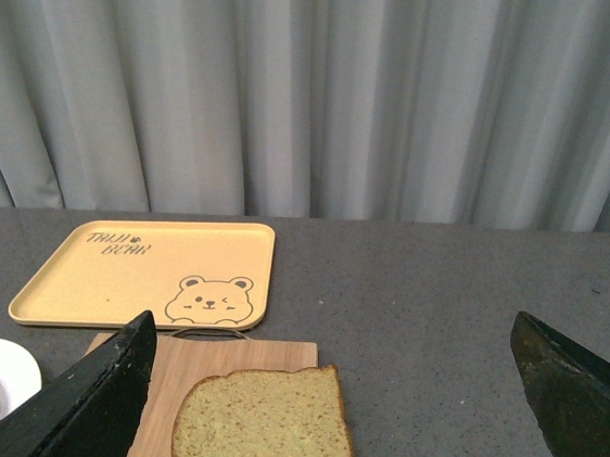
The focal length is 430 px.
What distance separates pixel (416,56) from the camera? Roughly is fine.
Its depth is about 0.63 m.
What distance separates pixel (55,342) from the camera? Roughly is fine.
Its depth is about 0.47 m.
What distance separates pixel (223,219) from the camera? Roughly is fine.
Its depth is about 0.71 m.
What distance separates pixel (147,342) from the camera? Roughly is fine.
Its depth is about 0.09 m.
